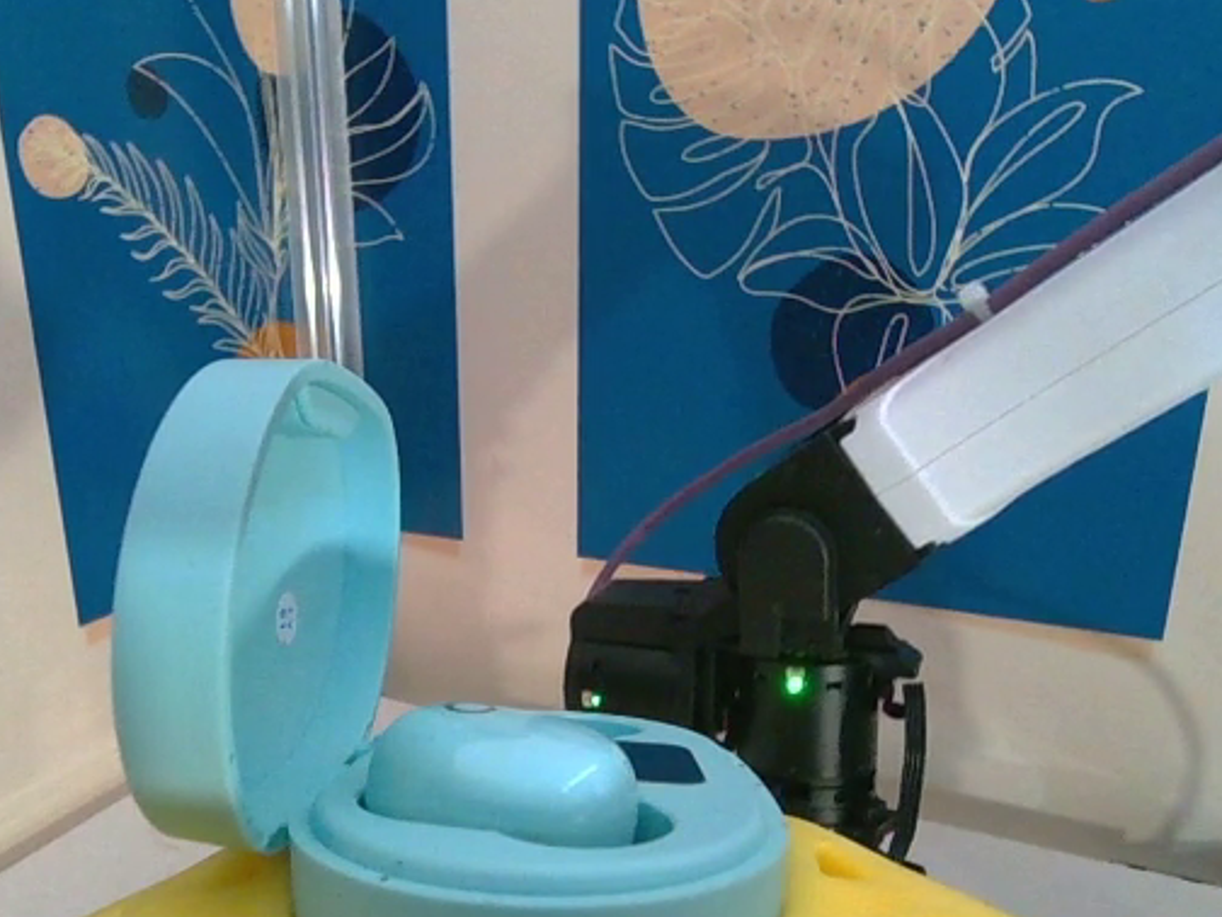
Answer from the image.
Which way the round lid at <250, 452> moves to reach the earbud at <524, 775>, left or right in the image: right.
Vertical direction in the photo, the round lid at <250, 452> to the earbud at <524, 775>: down.
